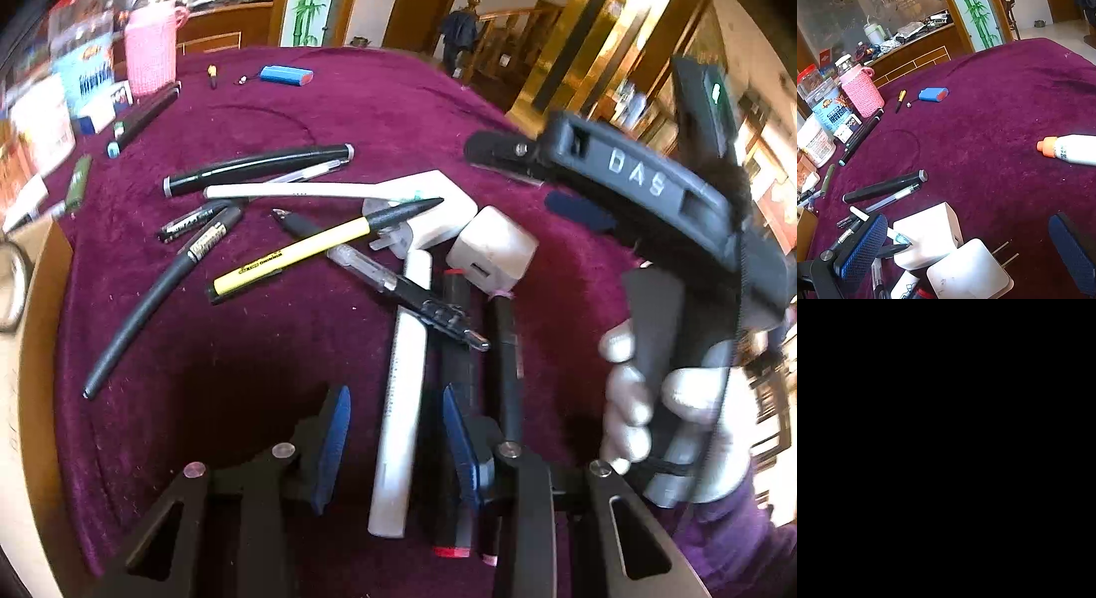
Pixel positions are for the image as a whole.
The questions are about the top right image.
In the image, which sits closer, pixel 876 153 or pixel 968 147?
pixel 968 147

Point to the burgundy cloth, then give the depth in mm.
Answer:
(1034, 90), 278 mm

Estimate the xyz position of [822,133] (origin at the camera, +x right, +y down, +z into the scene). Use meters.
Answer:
(-0.321, -0.042, 0.426)

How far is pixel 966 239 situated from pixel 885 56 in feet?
3.816

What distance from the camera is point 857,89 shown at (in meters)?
0.451

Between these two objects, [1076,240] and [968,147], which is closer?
[1076,240]

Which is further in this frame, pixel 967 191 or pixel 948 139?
pixel 948 139

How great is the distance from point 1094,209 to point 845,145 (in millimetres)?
499

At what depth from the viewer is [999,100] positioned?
0.297m

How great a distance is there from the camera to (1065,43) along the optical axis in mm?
2235

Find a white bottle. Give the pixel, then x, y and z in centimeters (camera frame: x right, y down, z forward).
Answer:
[1075, 148], at (11.5, -0.2, 14.7)

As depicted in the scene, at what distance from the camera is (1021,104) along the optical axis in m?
0.264

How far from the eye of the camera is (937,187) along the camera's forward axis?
0.218m

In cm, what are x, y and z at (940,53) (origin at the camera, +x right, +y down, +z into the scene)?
(-4.5, -56.9, 106.2)

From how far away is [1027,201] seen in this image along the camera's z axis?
157 mm

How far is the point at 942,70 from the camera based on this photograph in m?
0.530

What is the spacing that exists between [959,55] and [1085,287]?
1.199 meters

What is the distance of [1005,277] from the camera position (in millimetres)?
100

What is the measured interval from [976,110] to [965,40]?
92.6 cm
